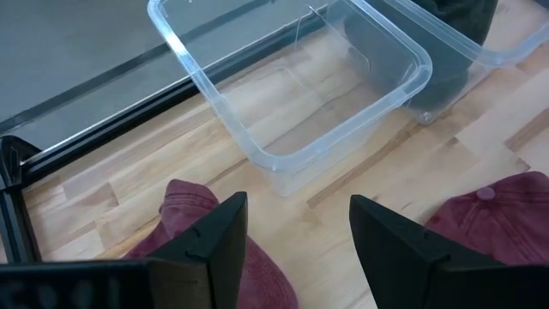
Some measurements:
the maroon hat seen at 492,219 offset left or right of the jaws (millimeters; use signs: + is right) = +231
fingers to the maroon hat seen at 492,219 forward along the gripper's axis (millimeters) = 170
